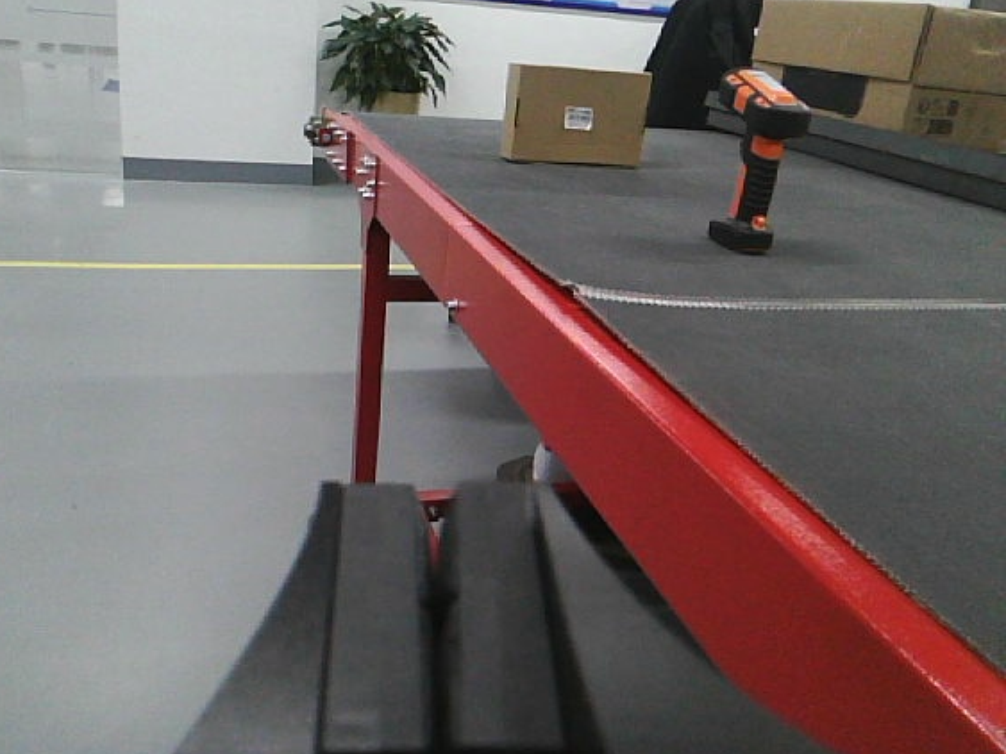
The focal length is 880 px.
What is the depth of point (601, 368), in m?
0.611
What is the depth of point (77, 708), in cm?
125.4
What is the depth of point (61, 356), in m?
2.370
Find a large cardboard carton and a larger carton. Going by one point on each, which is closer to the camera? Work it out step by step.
Large cardboard carton: at (567, 113), depth ≈ 108.9 cm
Larger carton: at (853, 50), depth ≈ 136.9 cm
Compare the depths: 108.9 < 136.9
Closer to the camera: large cardboard carton
